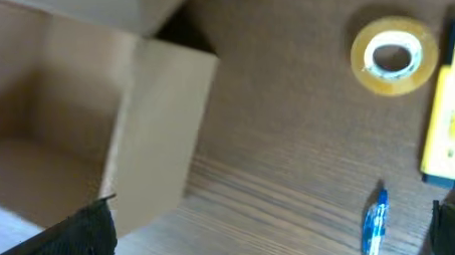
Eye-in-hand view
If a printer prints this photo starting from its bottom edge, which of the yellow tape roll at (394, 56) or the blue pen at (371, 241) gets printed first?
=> the blue pen
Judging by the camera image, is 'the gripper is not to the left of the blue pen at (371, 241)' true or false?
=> false
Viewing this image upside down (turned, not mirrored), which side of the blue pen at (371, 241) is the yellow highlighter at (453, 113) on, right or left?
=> left
